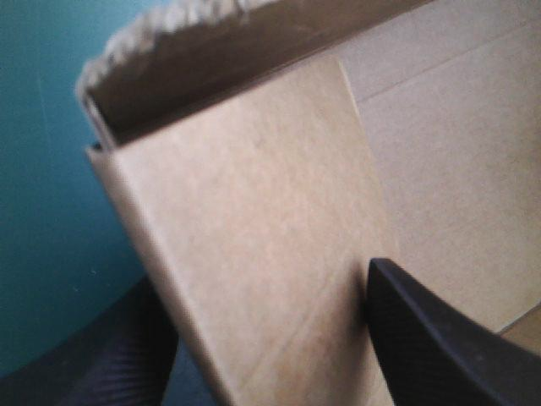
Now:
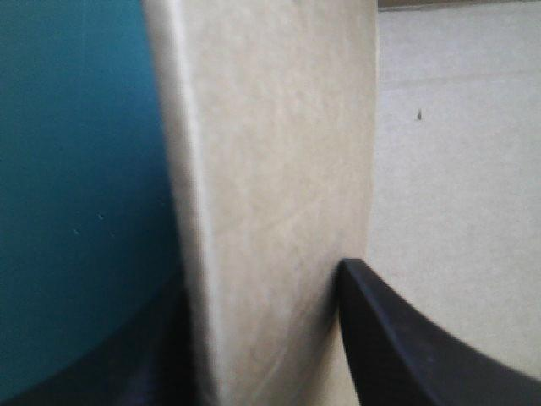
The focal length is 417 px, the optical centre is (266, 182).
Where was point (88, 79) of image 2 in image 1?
[59, 162]
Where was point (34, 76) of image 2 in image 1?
[14, 171]
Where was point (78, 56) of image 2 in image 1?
[47, 146]
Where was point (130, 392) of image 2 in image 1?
on the gripper
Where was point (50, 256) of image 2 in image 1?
[57, 316]
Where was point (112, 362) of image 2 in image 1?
on the gripper
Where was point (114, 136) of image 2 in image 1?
[90, 202]
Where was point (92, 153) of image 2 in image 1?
[75, 220]
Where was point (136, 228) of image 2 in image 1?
[125, 273]
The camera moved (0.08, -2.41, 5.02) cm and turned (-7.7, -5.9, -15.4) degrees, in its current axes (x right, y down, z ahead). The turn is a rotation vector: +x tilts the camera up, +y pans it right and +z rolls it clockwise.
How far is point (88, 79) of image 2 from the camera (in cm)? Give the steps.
Same point in image 1: (59, 162)
Lens distortion: small
With the camera's turn undone = (59, 162) rotated by (7.7, 5.9, 15.4) degrees = (125, 60)
Parallax in x = 125 - 88 = 37 px
Pixels from centre = 125 - 266 = -141 px
Depth = (focal length * move right - pixels from centre * move ahead) / parallax = (417 * 0.08 - (-141) * 5.02) / 37 = (33.36 - (-707.82)) / 37 = 741.18 / 37 = 20.0 cm
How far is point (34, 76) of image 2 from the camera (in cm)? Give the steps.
Same point in image 1: (14, 171)
Lens distortion: small
With the camera's turn undone = (14, 171) rotated by (7.7, 5.9, 15.4) degrees = (83, 58)
Parallax in x = 83 - 34 = 49 px
Pixels from centre = 83 - 266 = -183 px
Depth = (focal length * move right - pixels from centre * move ahead) / parallax = (417 * 0.08 - (-183) * 5.02) / 49 = (33.36 - (-918.66)) / 49 = 952.02 / 49 = 19.4 cm
